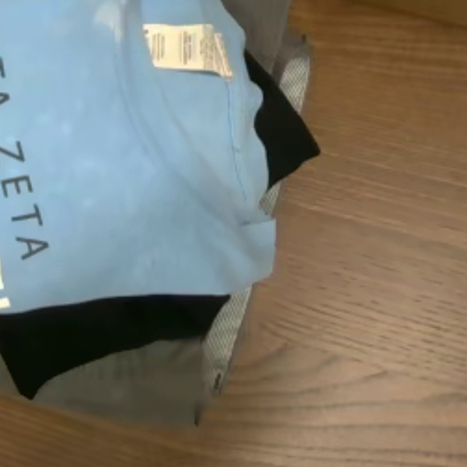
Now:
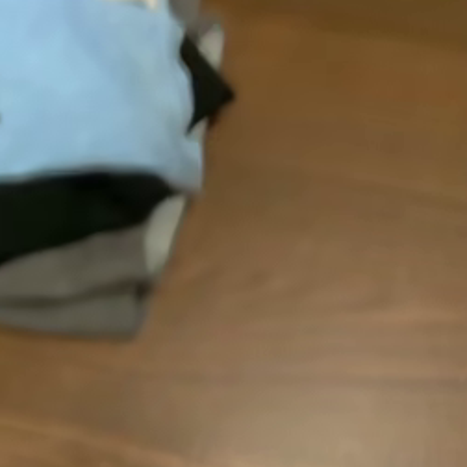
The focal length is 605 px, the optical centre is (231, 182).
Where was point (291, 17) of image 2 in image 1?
[396, 17]
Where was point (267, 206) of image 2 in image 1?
[344, 275]
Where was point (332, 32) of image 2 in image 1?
[444, 39]
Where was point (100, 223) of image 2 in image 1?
[159, 334]
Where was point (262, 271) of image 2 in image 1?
[331, 354]
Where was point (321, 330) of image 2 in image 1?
[388, 428]
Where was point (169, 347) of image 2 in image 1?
[228, 432]
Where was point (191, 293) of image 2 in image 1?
[254, 374]
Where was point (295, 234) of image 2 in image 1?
[372, 312]
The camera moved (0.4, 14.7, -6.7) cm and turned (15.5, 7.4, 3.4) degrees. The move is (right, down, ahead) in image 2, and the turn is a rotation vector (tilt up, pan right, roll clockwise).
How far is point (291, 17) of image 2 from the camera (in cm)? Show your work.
Same point in image 1: (396, 17)
Lens distortion: small
Corrected for the turn = (396, 17) rotated by (-15.5, -7.4, -3.4) degrees = (305, 180)
Disparity in y = 180 - 17 = 163 px
Pixels from centre = 180 - 182 = -2 px
Depth = (focal length * move down - pixels from centre * move ahead) / disparity = (605 * 14.7 - (-2) * (-6.7)) / 163 = (8893.5 - 13.4) / 163 = 8880.1 / 163 = 54.5 cm
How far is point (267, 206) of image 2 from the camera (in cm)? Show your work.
Same point in image 1: (344, 275)
Lens distortion: small
Corrected for the turn = (344, 275) rotated by (-15.5, -7.4, -3.4) degrees = (281, 446)
Disparity in y = 446 - 206 = 240 px
Pixels from centre = 446 - 182 = 264 px
Depth = (focal length * move down - pixels from centre * move ahead) / disparity = (605 * 14.7 - 264 * (-6.7)) / 240 = (8893.5 - (-1768.8)) / 240 = 10662.3 / 240 = 44.4 cm
